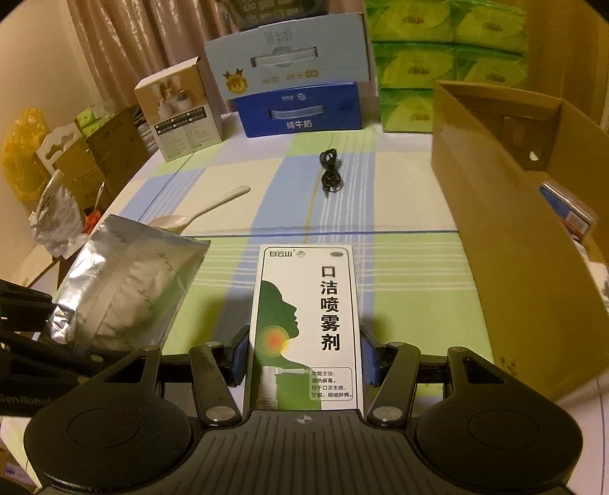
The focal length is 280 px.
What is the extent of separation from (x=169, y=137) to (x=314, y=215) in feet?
1.259

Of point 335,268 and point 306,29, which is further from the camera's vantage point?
point 306,29

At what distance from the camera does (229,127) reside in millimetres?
588

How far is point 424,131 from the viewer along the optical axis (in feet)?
1.383

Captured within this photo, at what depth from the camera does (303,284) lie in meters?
0.143

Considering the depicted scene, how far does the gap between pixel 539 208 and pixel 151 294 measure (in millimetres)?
238

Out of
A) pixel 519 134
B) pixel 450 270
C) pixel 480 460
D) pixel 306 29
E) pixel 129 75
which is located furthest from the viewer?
pixel 129 75

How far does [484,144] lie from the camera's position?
0.563 ft

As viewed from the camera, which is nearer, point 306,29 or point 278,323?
point 278,323

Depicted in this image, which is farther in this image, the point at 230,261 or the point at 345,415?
the point at 230,261

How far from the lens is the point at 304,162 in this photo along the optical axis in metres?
0.421

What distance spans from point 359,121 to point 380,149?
0.085 meters

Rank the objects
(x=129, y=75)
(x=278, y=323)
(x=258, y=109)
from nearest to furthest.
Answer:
(x=278, y=323)
(x=258, y=109)
(x=129, y=75)

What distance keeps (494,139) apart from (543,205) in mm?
73

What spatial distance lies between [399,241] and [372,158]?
0.174 metres

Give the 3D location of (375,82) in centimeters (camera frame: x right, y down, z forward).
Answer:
(12.8, -32.3, 42.1)

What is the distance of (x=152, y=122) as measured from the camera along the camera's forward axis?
1.514ft

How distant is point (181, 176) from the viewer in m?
0.477

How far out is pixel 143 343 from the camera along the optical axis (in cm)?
15.6

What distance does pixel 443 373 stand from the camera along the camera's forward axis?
0.259 ft

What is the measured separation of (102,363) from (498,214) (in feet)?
0.874

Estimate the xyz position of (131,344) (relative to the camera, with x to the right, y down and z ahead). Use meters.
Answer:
(-0.105, 0.049, 0.147)

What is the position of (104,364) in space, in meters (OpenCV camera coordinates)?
(-0.103, 0.052, 0.115)
